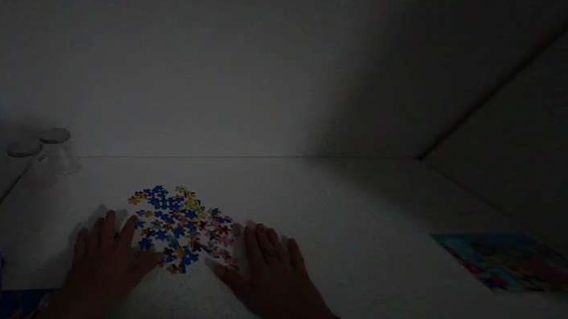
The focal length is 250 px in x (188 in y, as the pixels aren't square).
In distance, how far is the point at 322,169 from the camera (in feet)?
2.377

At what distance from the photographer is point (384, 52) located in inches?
25.35

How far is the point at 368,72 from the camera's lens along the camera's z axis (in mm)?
657

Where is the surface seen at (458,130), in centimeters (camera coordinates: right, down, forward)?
(32.3, -8.7, 72.2)

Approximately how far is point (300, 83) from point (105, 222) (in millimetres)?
566

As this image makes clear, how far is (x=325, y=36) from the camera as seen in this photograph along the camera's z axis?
606mm

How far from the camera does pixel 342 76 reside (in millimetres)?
651

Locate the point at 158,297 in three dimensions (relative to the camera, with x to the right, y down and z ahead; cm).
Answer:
(-15.0, 23.5, 30.6)

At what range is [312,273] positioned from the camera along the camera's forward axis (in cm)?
75.4

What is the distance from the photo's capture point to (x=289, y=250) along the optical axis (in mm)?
436

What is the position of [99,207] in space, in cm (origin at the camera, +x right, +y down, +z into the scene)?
(-30.1, 11.9, 36.6)

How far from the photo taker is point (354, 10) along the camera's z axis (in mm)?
593

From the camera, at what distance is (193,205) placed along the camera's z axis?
450mm
